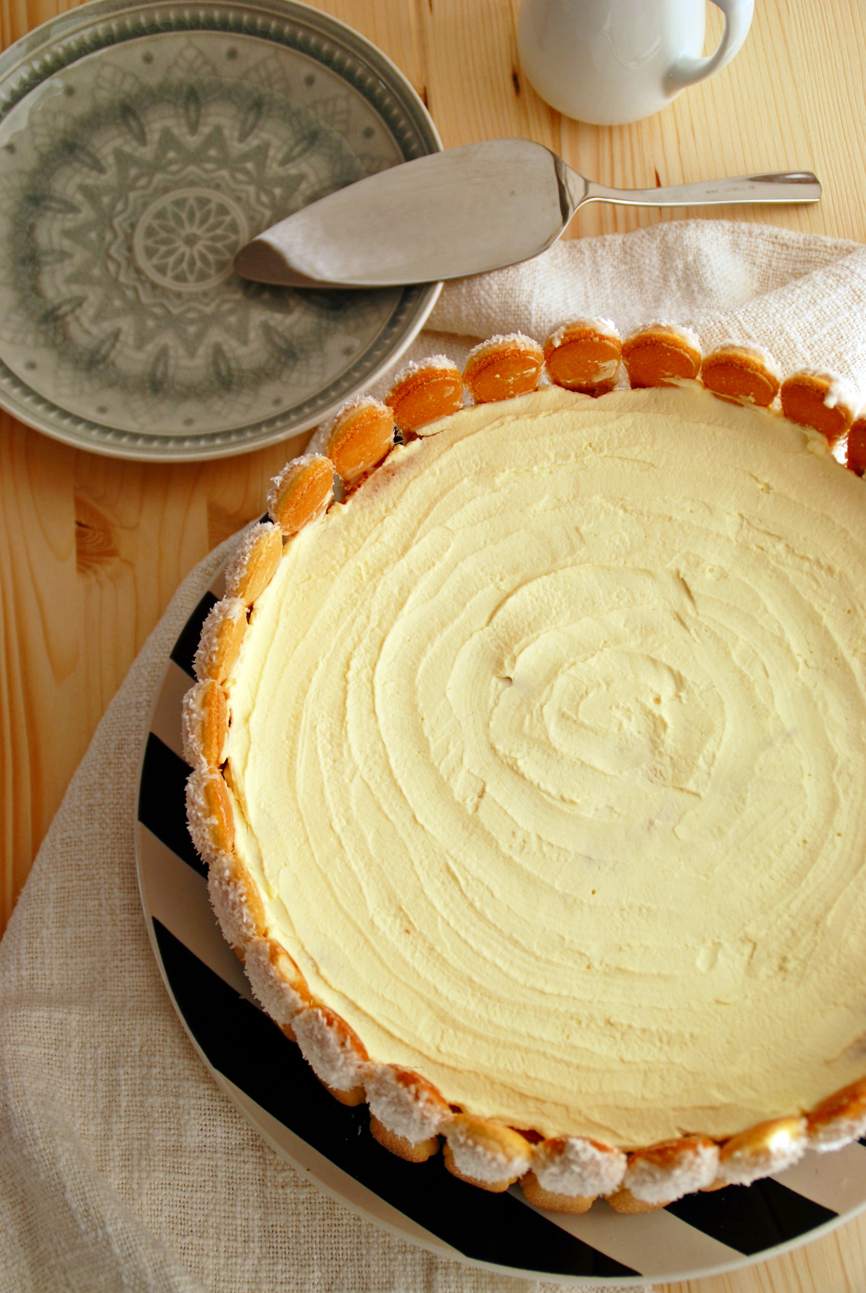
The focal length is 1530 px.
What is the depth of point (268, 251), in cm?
67.4
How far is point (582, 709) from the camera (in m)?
0.549
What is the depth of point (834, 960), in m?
0.518
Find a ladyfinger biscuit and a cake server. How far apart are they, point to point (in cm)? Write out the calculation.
Ladyfinger biscuit: pixel (333, 1051), depth ≈ 48.6 cm
Cake server: pixel (462, 217), depth ≈ 66.7 cm
Offset in the image plane ≈ 31.9 cm
Depth offset = 66.7 - 48.6 = 18.1 cm
Distance = √(offset in the image plane² + depth offset²) = √(31.9² + 18.1²) = 36.7 cm
